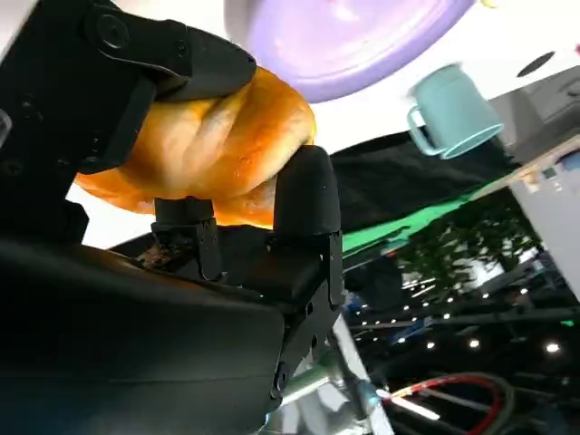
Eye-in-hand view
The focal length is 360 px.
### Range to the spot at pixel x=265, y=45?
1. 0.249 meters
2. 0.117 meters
1

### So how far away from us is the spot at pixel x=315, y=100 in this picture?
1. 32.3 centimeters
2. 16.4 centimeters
1

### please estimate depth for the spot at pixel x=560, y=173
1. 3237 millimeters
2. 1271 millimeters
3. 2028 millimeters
3

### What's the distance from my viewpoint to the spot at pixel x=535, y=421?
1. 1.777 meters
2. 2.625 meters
2

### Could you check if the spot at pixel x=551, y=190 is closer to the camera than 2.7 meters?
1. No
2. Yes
2

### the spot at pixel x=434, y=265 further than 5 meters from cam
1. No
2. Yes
1

